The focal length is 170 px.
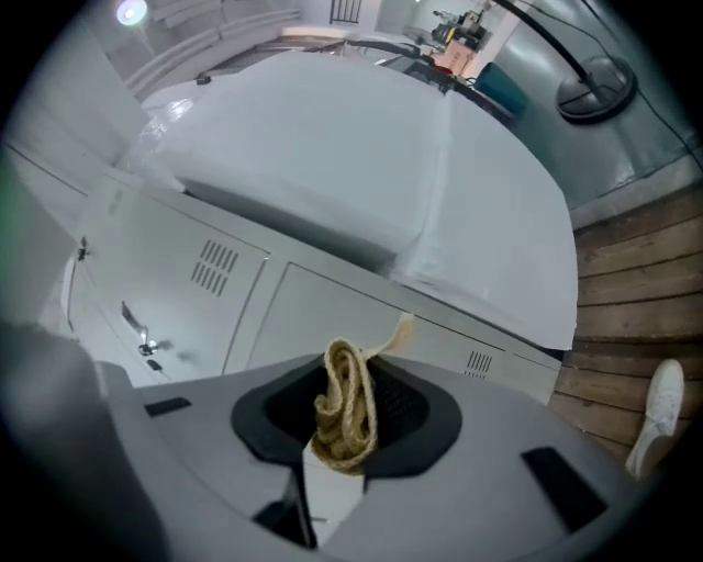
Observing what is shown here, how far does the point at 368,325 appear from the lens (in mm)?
219

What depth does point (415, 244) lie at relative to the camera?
18.8 centimetres

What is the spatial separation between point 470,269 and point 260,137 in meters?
0.345

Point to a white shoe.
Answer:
(656, 416)

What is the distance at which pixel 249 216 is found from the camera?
26.1cm

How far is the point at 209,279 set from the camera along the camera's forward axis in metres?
0.200

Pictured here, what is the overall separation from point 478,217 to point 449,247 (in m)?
0.076

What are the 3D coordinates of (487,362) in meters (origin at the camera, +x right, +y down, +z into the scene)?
(0.248, 0.156, 0.235)

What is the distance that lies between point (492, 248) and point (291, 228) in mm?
308

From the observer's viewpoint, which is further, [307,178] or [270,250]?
[270,250]

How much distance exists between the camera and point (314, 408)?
0.260 ft

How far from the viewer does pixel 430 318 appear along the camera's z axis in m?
0.231

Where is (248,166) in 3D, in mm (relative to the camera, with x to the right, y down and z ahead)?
(-146, -158, 185)

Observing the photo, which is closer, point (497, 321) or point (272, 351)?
point (272, 351)

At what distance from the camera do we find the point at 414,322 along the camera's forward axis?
0.228 meters

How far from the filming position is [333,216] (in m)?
0.222

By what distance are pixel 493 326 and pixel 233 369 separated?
1.446ft
